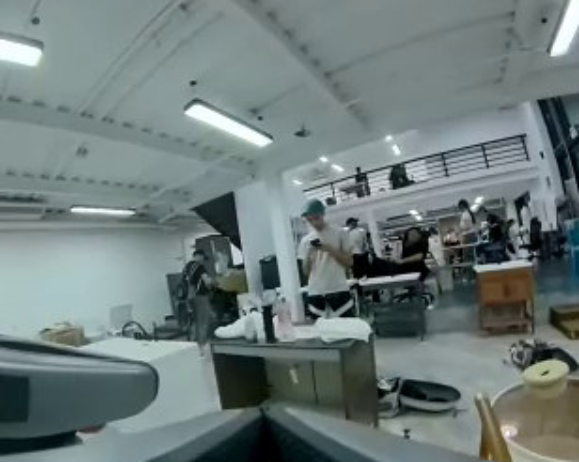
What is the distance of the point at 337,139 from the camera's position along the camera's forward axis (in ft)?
13.26

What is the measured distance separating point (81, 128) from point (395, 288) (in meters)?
3.85

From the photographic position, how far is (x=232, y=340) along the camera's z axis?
1.39 meters

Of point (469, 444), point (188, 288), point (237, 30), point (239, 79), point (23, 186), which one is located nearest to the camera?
point (469, 444)

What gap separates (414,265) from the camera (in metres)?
3.77

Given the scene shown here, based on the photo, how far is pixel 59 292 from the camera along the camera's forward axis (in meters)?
4.01

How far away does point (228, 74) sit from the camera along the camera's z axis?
2435 mm

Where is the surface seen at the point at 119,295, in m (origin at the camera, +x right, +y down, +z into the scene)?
(-3.279, 1.185, 4.788)

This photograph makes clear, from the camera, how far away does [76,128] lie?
90.58 inches

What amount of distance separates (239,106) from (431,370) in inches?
127.18

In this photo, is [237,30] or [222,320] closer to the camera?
[237,30]

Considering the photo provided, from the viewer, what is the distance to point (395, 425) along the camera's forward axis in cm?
147.8

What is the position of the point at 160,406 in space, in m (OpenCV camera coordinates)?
(-0.947, 1.284, 1.709)

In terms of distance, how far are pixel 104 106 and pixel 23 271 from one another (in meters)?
3.49

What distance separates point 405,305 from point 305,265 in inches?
75.98

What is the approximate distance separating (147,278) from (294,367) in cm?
491.3

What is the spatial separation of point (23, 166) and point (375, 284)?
187.80 inches

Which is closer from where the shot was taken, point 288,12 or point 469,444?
point 469,444

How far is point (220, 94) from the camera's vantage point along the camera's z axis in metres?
2.72

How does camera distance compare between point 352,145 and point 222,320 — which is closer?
point 352,145

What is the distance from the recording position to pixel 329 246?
7.542 ft

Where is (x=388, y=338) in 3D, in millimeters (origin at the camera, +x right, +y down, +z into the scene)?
(1270, 1336, 3335)

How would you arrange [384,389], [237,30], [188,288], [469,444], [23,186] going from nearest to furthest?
[469,444] < [384,389] < [237,30] < [23,186] < [188,288]
